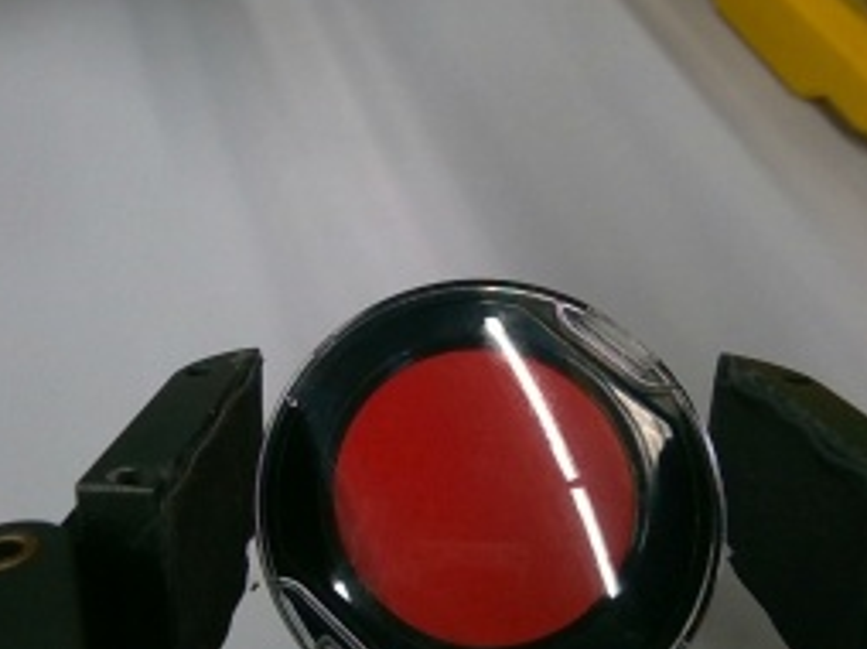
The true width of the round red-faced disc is 33 mm.
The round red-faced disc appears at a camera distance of 82 mm.
